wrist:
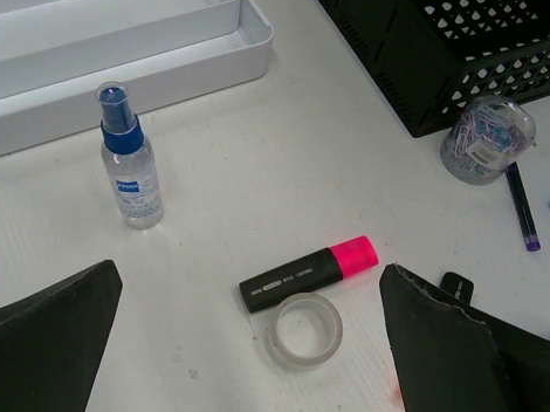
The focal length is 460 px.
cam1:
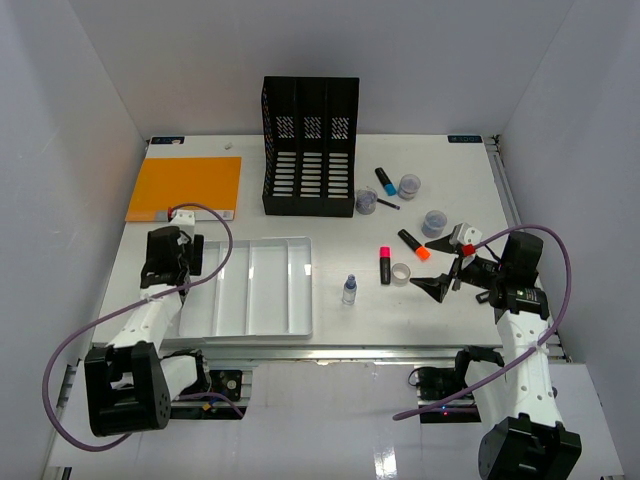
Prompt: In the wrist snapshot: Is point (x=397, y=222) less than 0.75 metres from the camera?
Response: Yes.

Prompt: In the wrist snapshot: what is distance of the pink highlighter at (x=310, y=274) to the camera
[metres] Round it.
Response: 0.33

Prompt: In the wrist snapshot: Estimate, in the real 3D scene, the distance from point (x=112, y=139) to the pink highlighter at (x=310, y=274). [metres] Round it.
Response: 0.16

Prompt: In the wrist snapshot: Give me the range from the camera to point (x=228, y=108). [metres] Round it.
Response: 0.42

